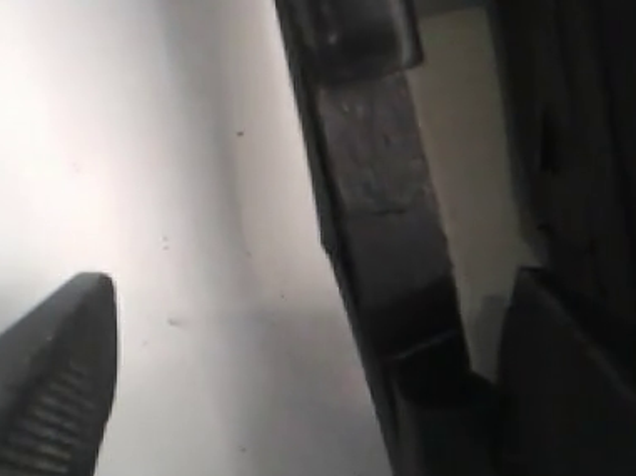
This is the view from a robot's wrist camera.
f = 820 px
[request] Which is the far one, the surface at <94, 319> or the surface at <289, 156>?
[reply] It's the surface at <289, 156>.
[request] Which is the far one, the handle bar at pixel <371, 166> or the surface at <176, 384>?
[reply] It's the surface at <176, 384>.
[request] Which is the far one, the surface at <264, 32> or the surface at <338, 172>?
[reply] It's the surface at <264, 32>.
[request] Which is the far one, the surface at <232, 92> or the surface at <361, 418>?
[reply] It's the surface at <361, 418>.
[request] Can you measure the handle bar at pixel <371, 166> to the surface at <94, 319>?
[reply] About 42 mm apart.
